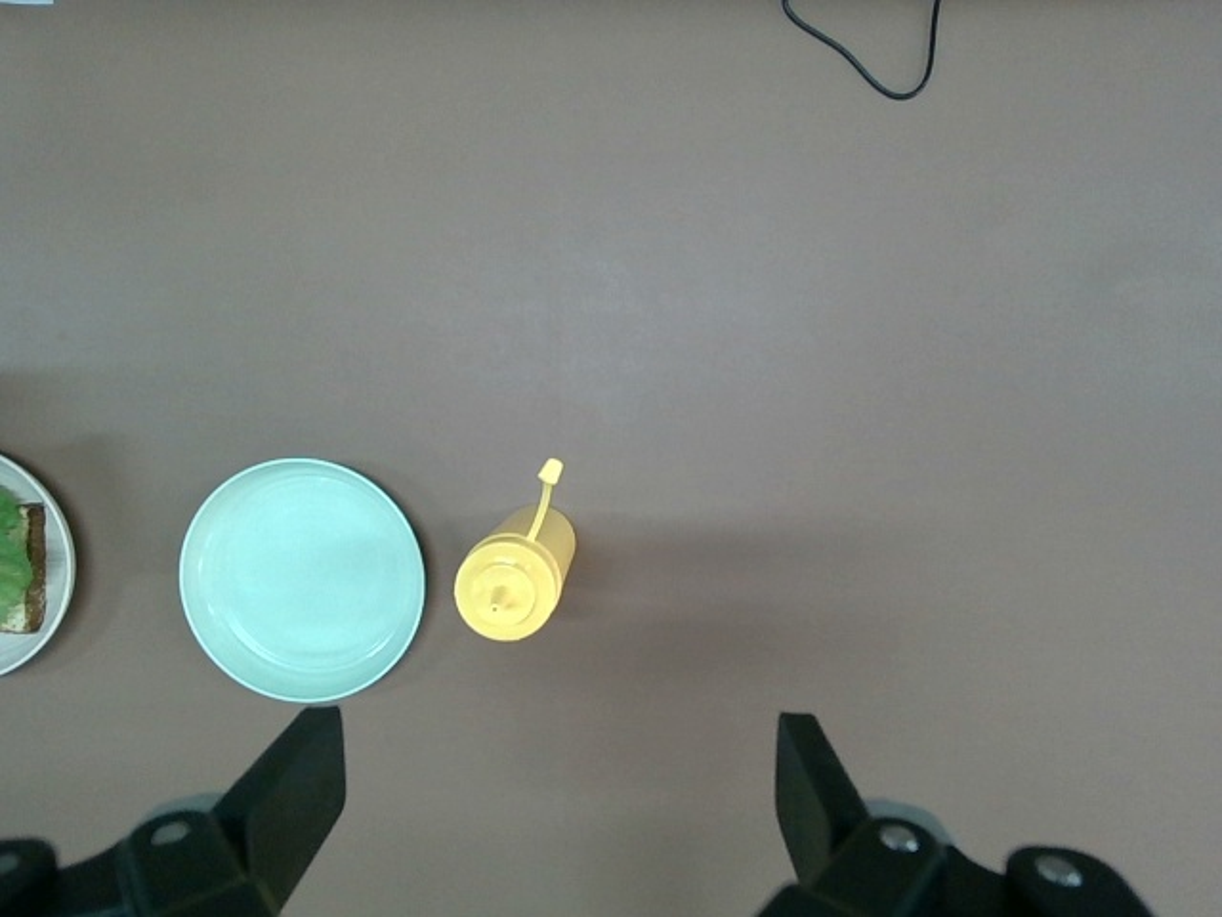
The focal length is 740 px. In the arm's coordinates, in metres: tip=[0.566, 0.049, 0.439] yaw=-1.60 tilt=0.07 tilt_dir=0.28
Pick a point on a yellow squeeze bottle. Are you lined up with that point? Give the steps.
Yellow squeeze bottle: at (510, 577)
Spot straight below the gripper: (609, 510)
Error right in the image ≈ -0.055 m
Error up in the image ≈ -0.021 m
Image right, in the arm's axes = (cos(yaw), sin(yaw)) = (cos(-1.60), sin(-1.60)) = (-0.029, -1.000)
Image up, in the arm's axes = (-sin(yaw), cos(yaw)) = (1.000, -0.029)
Move = error right × image right + error up × image up = -0.055 × (-0.029, -1.000) + (-0.021) × (1.000, -0.029) = (-0.019, 0.056) m
Target = tip + move = (0.566, 0.049) + (-0.019, 0.056) = (0.547, 0.105) m
Length of the move = √((-0.019)² + 0.056²) = 0.059 m
Lined up (within 0.02 m)? 0.059 ≥ 0.02, so no
